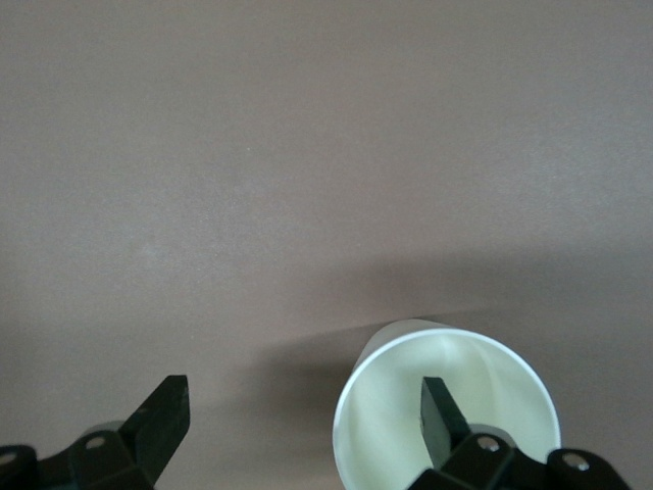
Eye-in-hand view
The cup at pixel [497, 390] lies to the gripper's right.
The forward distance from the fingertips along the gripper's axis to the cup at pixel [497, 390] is 3 centimeters.
